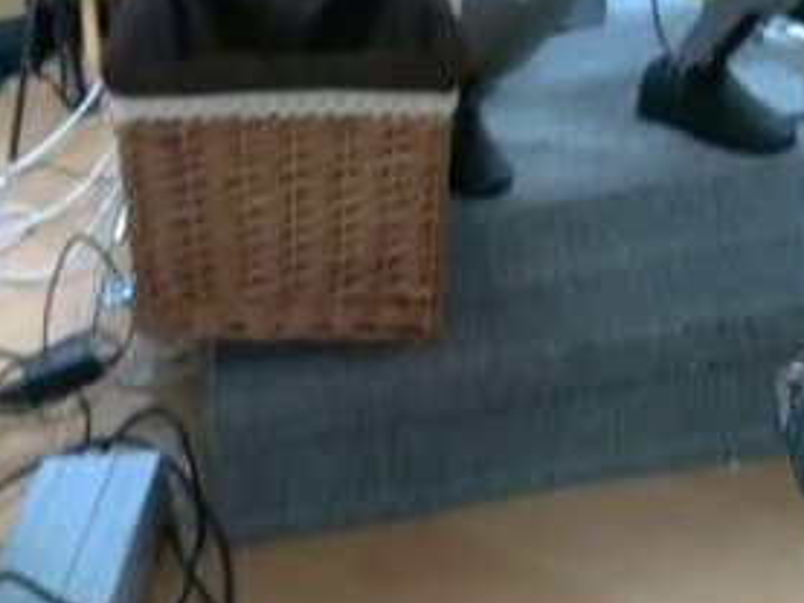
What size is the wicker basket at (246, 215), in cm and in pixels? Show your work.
Actual size ≈ 28.5 cm
Opposite edges: (132, 215), (442, 215)
Apparent size = 442 − 132 = 310 px
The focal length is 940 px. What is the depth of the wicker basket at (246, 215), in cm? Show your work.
Depth = focal length × actual size / apparent size = 940 × 28.5 / 310 = 86.4 cm
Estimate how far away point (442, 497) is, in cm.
90.6
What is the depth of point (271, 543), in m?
0.914
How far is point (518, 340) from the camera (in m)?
0.882
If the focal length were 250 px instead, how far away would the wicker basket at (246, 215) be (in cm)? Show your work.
Depth = focal length × actual size / apparent size = 250 × 28.5 / 310 = 23.0 cm
